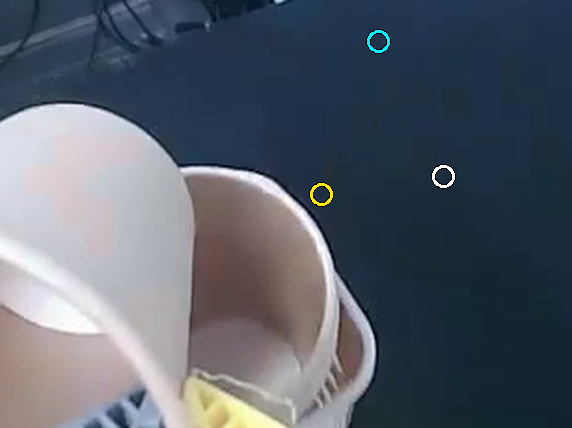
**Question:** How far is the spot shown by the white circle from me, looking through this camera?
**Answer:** 0.431 m

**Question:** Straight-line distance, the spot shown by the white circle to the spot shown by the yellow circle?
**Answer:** 0.062 m

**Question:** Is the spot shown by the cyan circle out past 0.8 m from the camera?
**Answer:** no

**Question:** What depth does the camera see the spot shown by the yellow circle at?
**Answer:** 0.424 m

